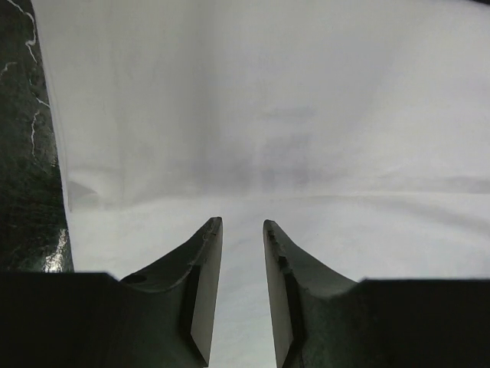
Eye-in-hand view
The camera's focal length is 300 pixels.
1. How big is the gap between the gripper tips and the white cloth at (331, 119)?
8.2 cm
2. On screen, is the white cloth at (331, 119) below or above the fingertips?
above
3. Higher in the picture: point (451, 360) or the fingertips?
the fingertips
